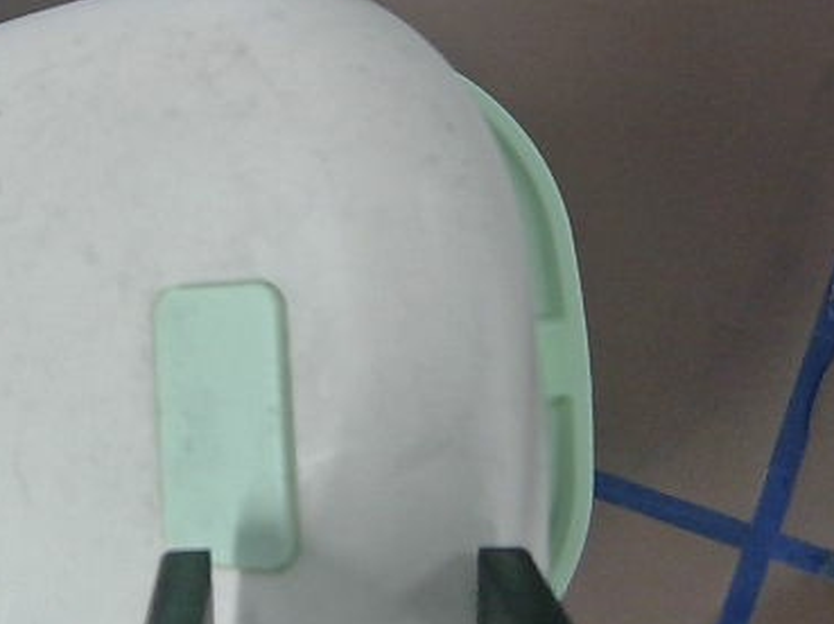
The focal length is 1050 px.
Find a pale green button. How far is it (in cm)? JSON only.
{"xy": [224, 401], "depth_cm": 17.9}
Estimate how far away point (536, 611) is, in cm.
13.5
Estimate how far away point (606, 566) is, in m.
0.409
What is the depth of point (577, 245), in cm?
41.8
